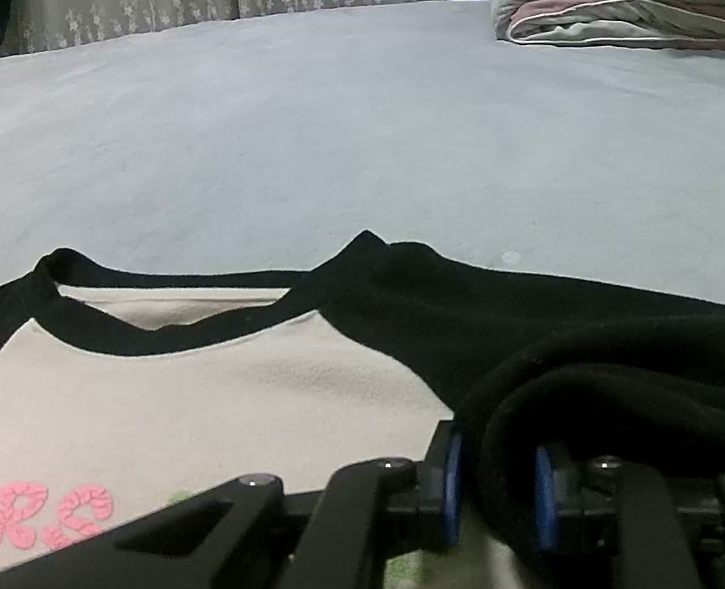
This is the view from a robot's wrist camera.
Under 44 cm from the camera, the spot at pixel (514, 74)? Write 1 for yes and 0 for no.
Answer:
0
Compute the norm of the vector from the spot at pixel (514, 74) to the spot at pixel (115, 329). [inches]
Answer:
Approximately 18.1 in.
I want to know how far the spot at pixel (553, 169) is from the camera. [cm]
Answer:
Approximately 33.3 cm.
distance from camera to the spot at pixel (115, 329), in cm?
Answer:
22.8 cm.
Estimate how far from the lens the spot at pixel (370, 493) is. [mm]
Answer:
I'd say 86 mm.
